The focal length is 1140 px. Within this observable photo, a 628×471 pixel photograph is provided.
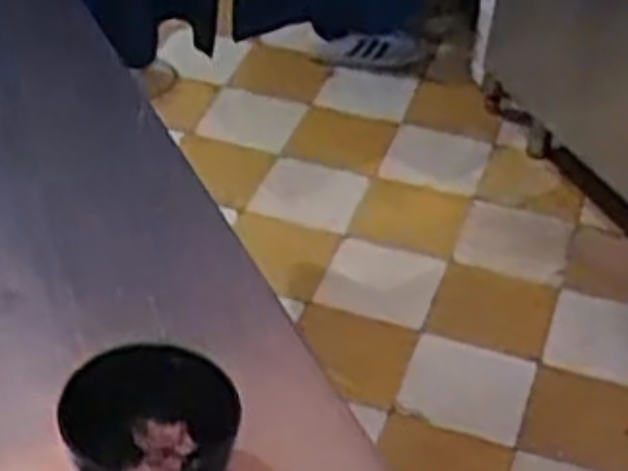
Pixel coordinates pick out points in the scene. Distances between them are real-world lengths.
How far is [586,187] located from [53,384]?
1.52 m

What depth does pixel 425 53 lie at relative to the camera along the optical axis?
2.58 metres

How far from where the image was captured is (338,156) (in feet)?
7.97

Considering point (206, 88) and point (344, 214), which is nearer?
point (344, 214)

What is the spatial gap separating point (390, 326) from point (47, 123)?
1.11 meters

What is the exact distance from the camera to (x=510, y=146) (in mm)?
2386

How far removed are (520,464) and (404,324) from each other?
0.35 m

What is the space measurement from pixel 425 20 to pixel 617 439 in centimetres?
110.9

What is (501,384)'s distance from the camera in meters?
1.92

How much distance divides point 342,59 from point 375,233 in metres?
0.54

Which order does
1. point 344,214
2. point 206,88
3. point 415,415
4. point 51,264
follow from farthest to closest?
point 206,88 → point 344,214 → point 415,415 → point 51,264

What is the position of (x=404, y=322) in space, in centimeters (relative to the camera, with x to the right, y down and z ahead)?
(16.0, 15.6, 204.3)

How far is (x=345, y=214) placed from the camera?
7.435ft

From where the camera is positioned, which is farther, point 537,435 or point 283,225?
point 283,225

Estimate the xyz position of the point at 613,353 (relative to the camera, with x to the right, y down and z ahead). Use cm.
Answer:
(52.0, 20.7, 202.9)

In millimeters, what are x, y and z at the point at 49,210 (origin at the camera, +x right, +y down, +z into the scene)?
(-237, -23, 1007)

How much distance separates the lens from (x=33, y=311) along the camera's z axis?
1.07 metres

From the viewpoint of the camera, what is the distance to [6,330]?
3.436ft

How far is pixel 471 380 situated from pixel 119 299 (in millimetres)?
951

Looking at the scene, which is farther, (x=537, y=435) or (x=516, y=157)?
(x=516, y=157)

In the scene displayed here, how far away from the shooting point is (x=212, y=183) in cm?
235.6

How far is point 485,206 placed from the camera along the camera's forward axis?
224.7 cm

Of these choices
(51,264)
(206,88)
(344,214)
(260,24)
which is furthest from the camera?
(206,88)
